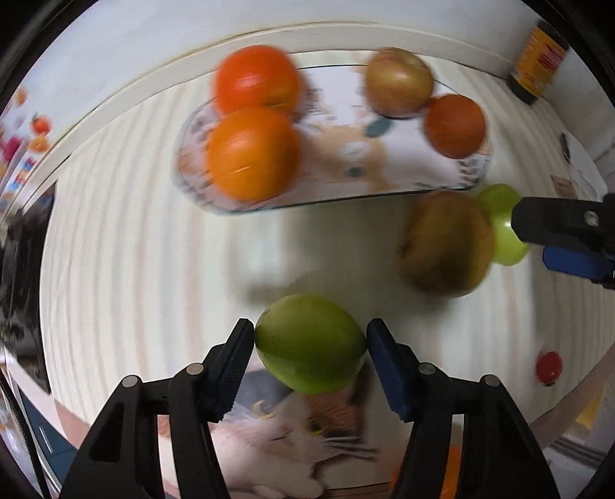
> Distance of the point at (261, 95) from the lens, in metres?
0.14 m
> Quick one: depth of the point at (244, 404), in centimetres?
15 cm
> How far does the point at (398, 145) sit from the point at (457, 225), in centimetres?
11 cm
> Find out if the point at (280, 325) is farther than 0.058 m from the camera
yep
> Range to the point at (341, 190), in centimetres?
17 cm
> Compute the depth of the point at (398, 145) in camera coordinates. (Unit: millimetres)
178 mm
